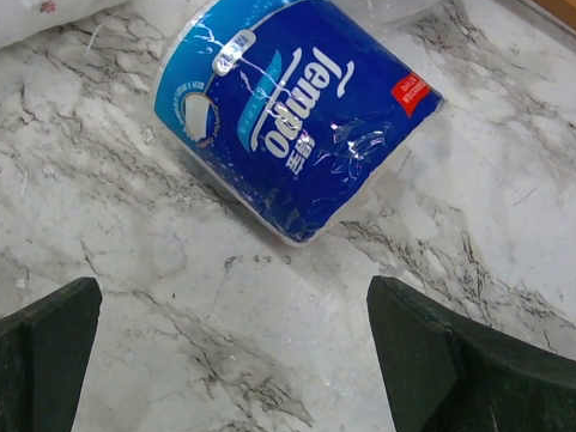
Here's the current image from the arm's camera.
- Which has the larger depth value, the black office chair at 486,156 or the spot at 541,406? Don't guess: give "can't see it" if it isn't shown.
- can't see it
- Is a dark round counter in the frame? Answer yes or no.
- No
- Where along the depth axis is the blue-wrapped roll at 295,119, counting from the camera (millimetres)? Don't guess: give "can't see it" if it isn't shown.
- 211 mm
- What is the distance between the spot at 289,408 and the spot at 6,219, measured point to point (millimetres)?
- 214 mm
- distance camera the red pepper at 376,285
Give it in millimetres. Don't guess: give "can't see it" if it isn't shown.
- can't see it
